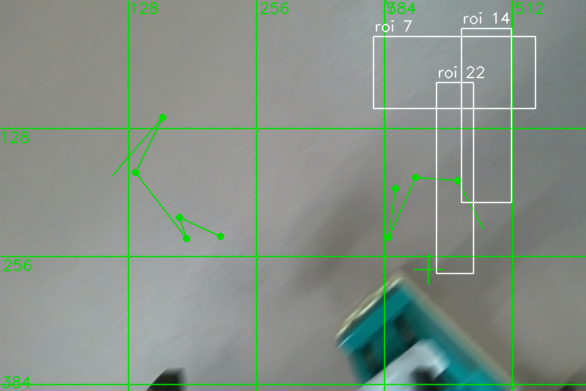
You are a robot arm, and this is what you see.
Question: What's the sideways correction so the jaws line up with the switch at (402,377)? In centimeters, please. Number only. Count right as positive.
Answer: +4.4

